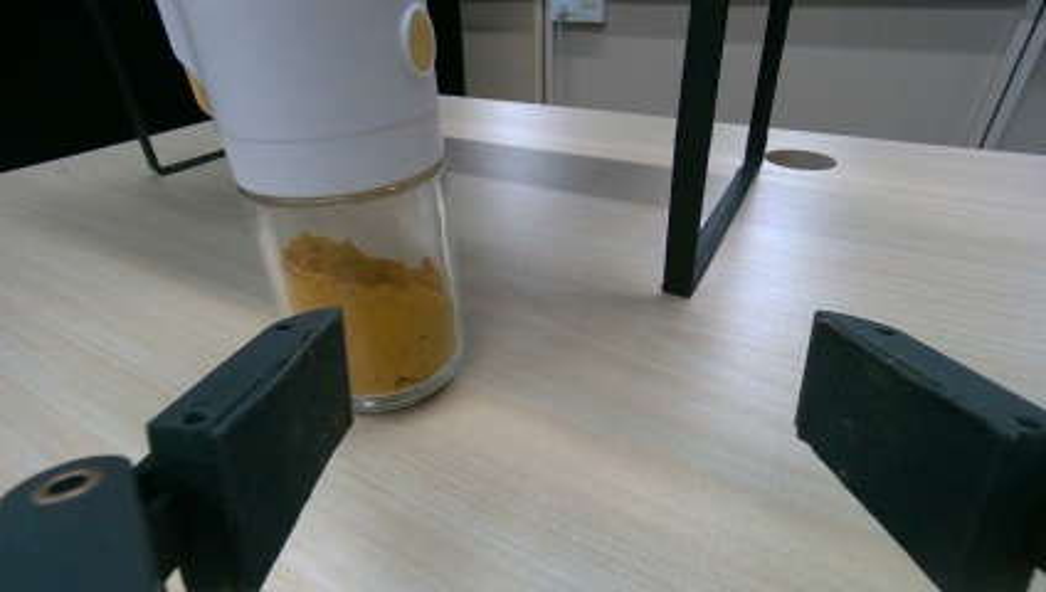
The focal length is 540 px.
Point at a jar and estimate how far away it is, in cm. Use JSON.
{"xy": [358, 247], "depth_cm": 16.8}
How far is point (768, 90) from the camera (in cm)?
34.9
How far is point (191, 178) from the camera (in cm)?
42.0
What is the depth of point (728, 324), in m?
0.24
